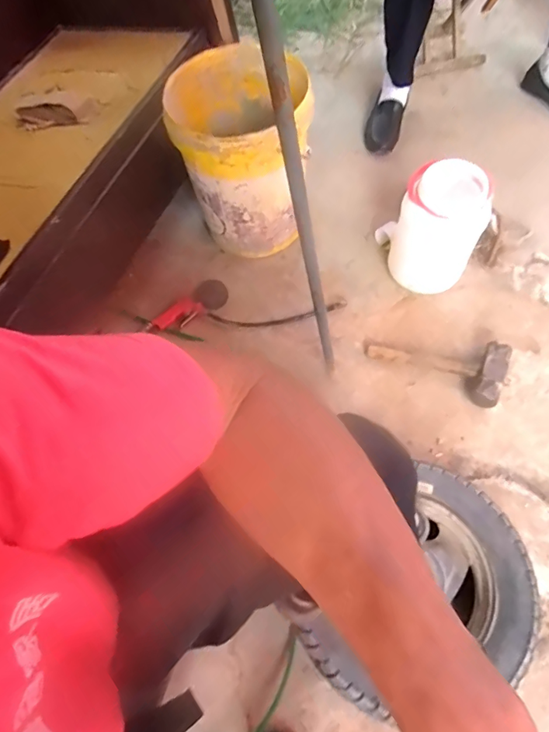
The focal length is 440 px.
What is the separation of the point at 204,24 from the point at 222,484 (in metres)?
1.363

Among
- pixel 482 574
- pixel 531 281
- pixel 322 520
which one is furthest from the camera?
pixel 531 281

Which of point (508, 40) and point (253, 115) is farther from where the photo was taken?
point (508, 40)

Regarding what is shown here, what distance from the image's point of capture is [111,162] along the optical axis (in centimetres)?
95.2

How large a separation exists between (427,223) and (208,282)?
55.0cm

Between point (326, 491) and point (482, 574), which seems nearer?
point (326, 491)

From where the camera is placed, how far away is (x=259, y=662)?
0.768 meters

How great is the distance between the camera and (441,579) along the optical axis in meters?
0.758

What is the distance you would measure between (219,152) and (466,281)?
0.663 meters

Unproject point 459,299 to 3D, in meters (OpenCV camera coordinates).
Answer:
(0.452, -0.162, 1.073)

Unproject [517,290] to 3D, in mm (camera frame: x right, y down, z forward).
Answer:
(590, -182, 1064)

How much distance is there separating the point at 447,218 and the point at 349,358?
361 mm

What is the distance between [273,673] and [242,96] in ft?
4.139

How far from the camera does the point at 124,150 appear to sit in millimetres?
961

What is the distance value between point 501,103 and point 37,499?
5.588ft

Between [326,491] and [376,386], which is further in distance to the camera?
[376,386]

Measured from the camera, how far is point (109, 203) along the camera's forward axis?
94.8cm

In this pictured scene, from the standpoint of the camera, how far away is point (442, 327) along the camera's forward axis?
105.5 cm

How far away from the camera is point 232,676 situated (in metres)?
0.761

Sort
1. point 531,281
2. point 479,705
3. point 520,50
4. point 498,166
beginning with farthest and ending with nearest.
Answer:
1. point 520,50
2. point 498,166
3. point 531,281
4. point 479,705

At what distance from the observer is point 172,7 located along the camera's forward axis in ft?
3.813

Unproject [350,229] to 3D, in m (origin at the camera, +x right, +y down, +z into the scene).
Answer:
(0.195, -0.354, 1.133)

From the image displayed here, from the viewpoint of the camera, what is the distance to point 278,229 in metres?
1.103
